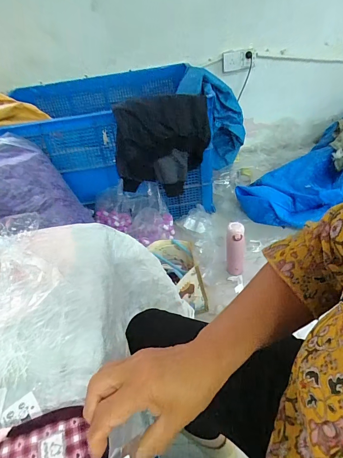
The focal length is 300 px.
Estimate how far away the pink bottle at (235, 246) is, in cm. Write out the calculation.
Opposite edges: (235, 222), (235, 276)
Real size ≈ 19.9 cm
Apparent size = 276 − 222 = 54 px
Depth = focal length × real size / apparent size = 300 × 19.9 / 54 = 110.6 cm
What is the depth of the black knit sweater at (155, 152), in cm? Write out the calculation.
Opposite edges: (167, 94), (168, 197)
Real size ≈ 39.1 cm
Apparent size = √((168 − 167)² + (197 − 94)²) = 103 px
Depth = focal length × real size / apparent size = 300 × 39.1 / 103 = 113.9 cm
